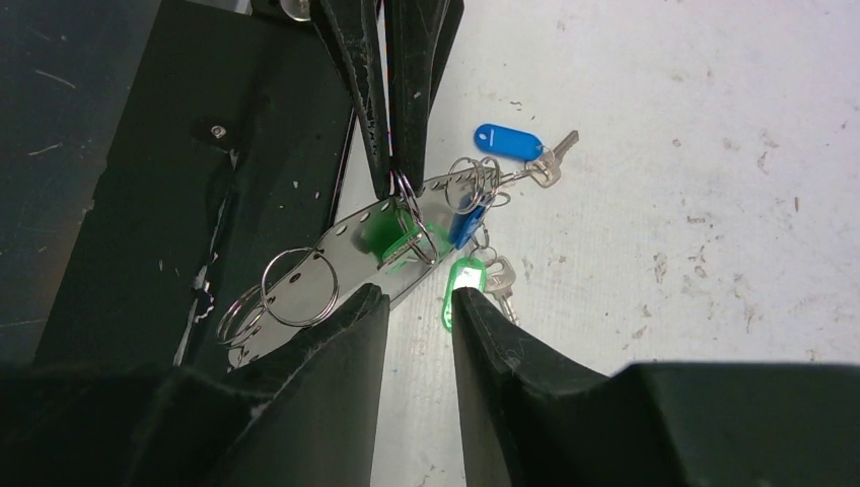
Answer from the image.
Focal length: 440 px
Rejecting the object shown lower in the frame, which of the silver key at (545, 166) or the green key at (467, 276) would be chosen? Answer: the silver key
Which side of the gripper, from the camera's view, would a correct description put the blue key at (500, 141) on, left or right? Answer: right
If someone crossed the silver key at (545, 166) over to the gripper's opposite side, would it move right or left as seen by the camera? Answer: left
